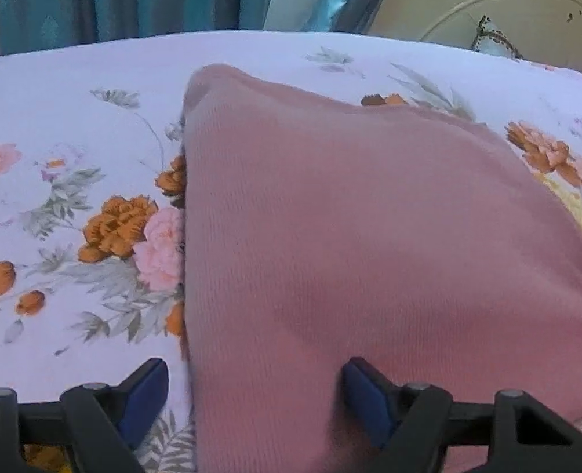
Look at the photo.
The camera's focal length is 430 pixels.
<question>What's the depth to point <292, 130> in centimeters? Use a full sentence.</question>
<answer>Seen from the camera, point <292, 130> lies at a depth of 25.1 cm.</answer>
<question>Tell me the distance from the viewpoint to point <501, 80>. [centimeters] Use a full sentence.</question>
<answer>The distance between the lens and point <501, 80> is 53.5 cm.</answer>
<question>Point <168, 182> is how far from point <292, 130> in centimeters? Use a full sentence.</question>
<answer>The distance from point <292, 130> to point <168, 182> is 8.2 cm.</answer>
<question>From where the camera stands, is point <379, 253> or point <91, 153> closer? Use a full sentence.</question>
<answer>Of point <379, 253> and point <91, 153>, the camera is closer to point <379, 253>.</answer>
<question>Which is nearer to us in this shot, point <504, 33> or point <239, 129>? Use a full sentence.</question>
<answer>Between point <504, 33> and point <239, 129>, the one that comes first in depth is point <239, 129>.</answer>
